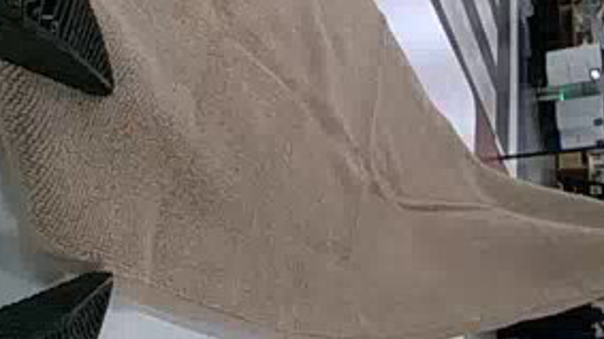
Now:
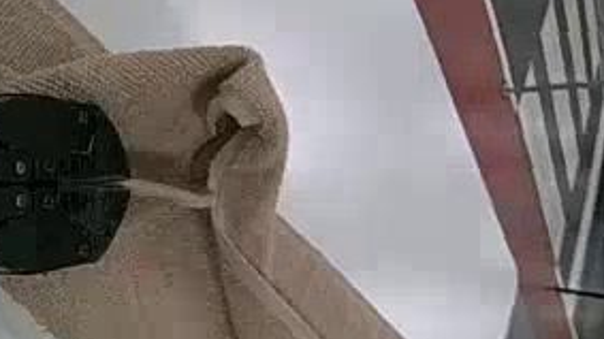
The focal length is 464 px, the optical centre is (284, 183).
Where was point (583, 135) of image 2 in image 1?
[498, 7]
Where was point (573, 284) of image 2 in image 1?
[511, 150]
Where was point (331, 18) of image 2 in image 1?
out of view
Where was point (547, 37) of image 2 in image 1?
out of view
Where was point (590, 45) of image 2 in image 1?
out of view
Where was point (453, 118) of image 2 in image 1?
out of view
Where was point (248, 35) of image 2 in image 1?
out of view
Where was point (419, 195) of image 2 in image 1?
out of view
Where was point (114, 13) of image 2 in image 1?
out of view
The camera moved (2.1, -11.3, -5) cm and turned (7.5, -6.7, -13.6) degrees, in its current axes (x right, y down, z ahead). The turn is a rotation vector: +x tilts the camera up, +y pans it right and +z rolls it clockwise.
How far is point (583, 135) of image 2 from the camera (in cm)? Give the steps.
Match in image 1: (498, 7)
Lens distortion: small
Corrected for the turn = (498, 7) rotated by (-7.5, 6.7, 13.6) degrees = (589, 126)
Parallax in y = 126 − 135 = -9 px, too small to triangulate
Depth ≈ 557.1 cm
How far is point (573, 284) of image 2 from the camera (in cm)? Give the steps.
Match in image 1: (511, 150)
Lens distortion: small
Corrected for the turn = (511, 150) rotated by (-7.5, 6.7, 13.6) degrees = (578, 275)
Parallax in y = 275 − 284 = -9 px, too small to triangulate
Depth ≈ 546.2 cm
